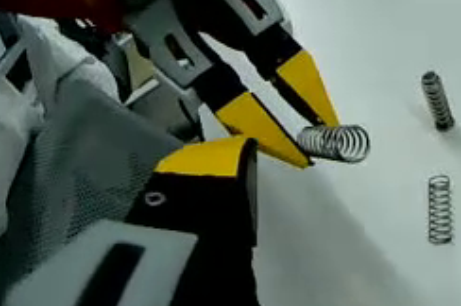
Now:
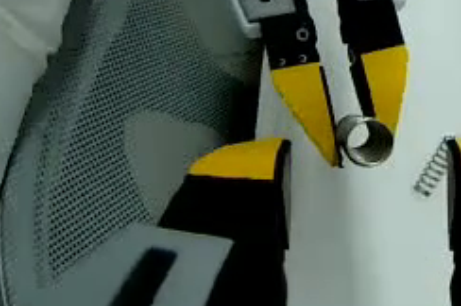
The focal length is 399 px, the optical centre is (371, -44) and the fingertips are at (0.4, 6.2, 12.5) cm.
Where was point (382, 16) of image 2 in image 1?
[280, 43]
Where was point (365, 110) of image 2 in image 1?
[309, 117]
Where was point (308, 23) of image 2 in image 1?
[227, 68]
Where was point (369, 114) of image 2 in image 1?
[314, 119]
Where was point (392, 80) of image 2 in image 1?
[309, 77]
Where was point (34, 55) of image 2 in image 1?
out of view
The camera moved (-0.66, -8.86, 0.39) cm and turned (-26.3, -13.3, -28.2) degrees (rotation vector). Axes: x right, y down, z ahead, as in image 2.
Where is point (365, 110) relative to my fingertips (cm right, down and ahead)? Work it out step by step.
Same point in image 1: (309, 117)
Lens distortion: large, but it mostly cancels out here
Corrected for the turn = (309, 117) rotated by (26.3, 13.3, 28.2) degrees = (381, -91)
Parallax in y = -91 - 110 = -201 px
Pixels from centre = -91 - (-44) = -47 px
Depth = (focal length * move down - pixels from centre * move ahead) / parallax = (399 * (-8.86) - (-47) * 0.39) / (-201) = (-3535.14 - (-18.33)) / (-201) = -3516.81 / (-201) = 17.5 cm
Right of the camera ~ -0.3 cm
Down from the camera ~ 7.1 cm
Offset = (right, down, depth) - fingertips = (-0.3, 7.1, 17.5) - (0.4, 6.2, 12.5) = (-0.7, 0.9, 5.0) cm
Would closing now pinch that exact spot? no
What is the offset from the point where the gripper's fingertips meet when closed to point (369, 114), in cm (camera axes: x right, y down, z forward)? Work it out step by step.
Same point in image 1: (314, 119)
Lens distortion: large, but it mostly cancels out here
Corrected for the turn = (314, 119) rotated by (26.3, 13.3, 28.2) degrees = (384, -88)
Parallax in y = -88 - 114 = -202 px
Pixels from centre = -88 - (-44) = -44 px
Depth = (focal length * move down - pixels from centre * move ahead) / parallax = (399 * (-8.86) - (-44) * 0.39) / (-202) = (-3535.14 - (-17.16)) / (-202) = -3517.98 / (-202) = 17.4 cm
Right of the camera ~ -0.1 cm
Down from the camera ~ 7.3 cm
Offset = (right, down, depth) - fingertips = (-0.1, 7.3, 17.4) - (0.4, 6.2, 12.5) = (-0.5, 1.1, 4.9) cm
Would closing now pinch that exact spot? no
